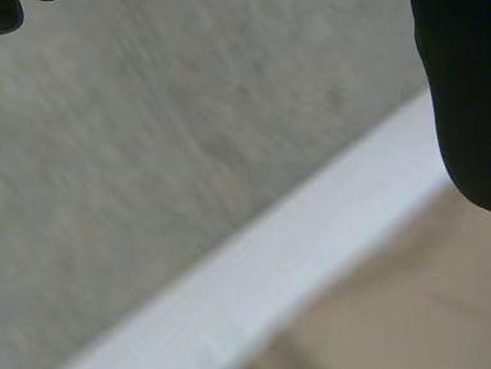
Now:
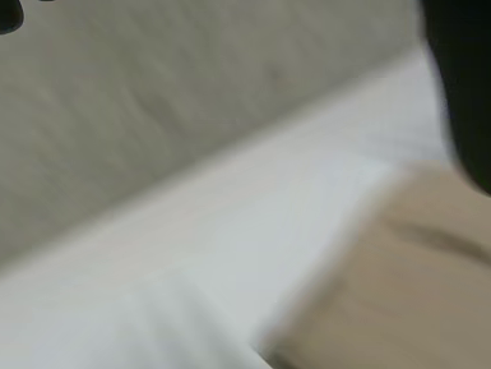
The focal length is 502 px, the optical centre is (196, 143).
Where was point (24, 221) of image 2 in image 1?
[123, 317]
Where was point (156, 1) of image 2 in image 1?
[221, 70]
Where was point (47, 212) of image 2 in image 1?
[145, 304]
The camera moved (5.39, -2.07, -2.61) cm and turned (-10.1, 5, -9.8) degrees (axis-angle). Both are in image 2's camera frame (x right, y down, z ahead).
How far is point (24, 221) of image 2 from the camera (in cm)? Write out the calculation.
In image 1: (123, 317)
Lens distortion: small
With the camera's turn undone = (123, 317) rotated by (10.1, -5, 9.8) degrees = (61, 207)
Disparity in x = 61 − 24 = 37 px
Pixels from centre = 61 − 196 = -135 px
Depth = (focal length × move right − pixels from centre × move ahead) ÷ disparity = (502 × 5.39 − (-135) × (-2.61)) ÷ 37 = (2705.78 − 352.35) ÷ 37 = 2353.43 ÷ 37 = 63.6 cm
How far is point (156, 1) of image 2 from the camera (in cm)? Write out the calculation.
In image 1: (221, 70)
Lens distortion: small
With the camera's turn undone = (221, 70) rotated by (10.1, -5, 9.8) degrees = (198, -21)
Disparity in x = 198 − 156 = 42 px
Pixels from centre = 198 − 196 = 2 px
Depth = (focal length × move right − pixels from centre × move ahead) ÷ disparity = (502 × 5.39 − 2 × (-2.61)) ÷ 42 = (2705.78 − (-5.22)) ÷ 42 = 2711 ÷ 42 = 64.5 cm
